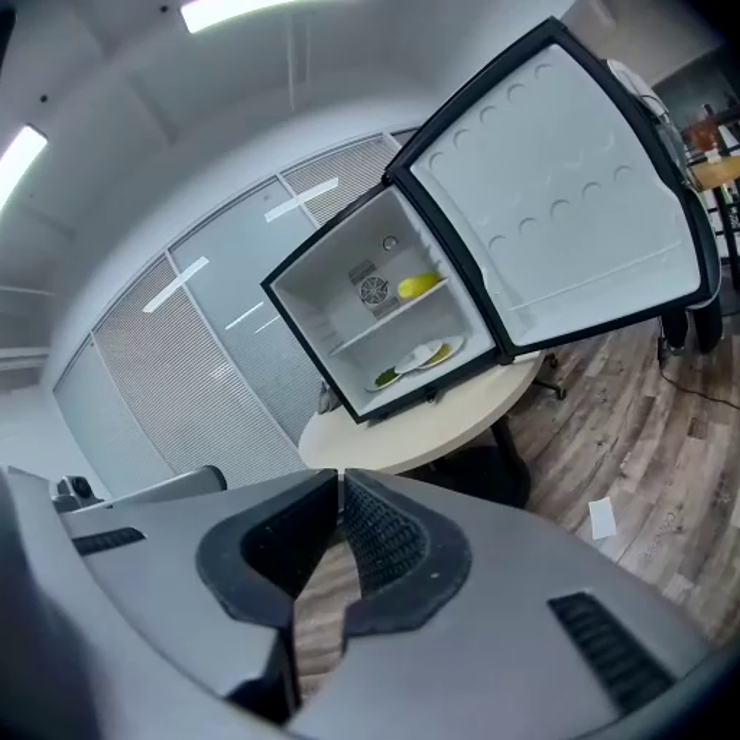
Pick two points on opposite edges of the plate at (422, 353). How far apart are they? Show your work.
Real span ≈ 15.2 cm
Edges: (398, 373), (438, 339)
Apparent span = √((438 - 398)² + (373 - 339)²) = 52 px
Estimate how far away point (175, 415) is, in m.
1.53
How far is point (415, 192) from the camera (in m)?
0.33
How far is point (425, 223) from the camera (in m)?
0.38
